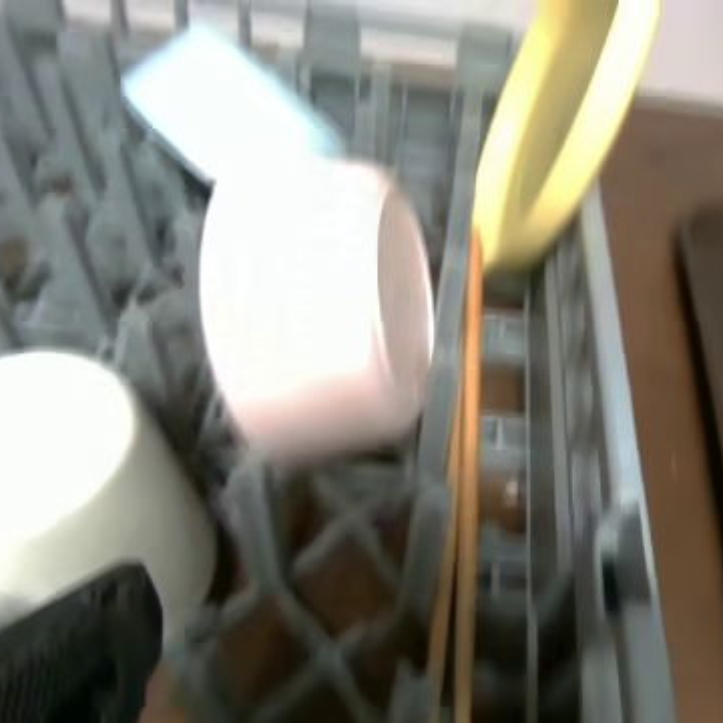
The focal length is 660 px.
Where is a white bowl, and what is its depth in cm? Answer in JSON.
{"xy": [314, 258], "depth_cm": 19.4}
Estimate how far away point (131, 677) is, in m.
0.088
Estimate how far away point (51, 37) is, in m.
0.421
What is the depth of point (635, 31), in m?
0.248
